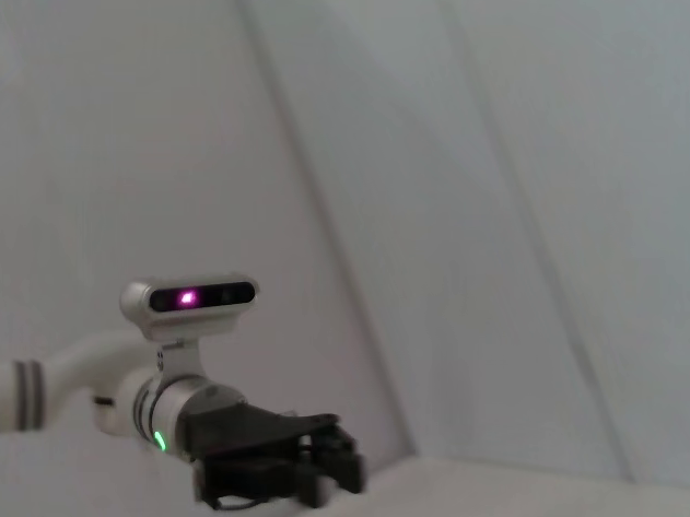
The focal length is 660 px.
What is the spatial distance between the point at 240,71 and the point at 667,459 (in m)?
0.843

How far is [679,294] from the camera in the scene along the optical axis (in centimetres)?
62.2

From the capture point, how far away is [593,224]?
2.231 feet

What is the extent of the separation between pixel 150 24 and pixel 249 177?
0.917 feet

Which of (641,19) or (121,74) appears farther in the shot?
(121,74)

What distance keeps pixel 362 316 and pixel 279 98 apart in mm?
397

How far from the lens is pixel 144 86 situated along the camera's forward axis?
40.51 inches

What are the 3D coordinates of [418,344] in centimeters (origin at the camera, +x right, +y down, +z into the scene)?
(11.0, 13.0, 99.1)

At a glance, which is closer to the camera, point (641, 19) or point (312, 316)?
point (641, 19)

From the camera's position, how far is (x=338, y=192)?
106.2 cm

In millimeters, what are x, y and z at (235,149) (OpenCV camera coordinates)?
(-178, -179, 1085)

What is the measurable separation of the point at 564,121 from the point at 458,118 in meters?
0.153

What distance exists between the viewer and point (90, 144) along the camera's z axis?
971 millimetres

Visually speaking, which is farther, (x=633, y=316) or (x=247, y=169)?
(x=247, y=169)

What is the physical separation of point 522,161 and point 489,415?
36.0 centimetres

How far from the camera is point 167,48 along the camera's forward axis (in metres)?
1.058

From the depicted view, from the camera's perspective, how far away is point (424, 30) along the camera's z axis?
2.643 feet

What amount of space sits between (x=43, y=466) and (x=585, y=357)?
2.241 ft

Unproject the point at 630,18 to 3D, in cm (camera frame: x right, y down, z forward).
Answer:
(25.4, -21.4, 59.1)

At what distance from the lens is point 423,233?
2.985ft

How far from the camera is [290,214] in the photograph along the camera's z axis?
1.110 metres
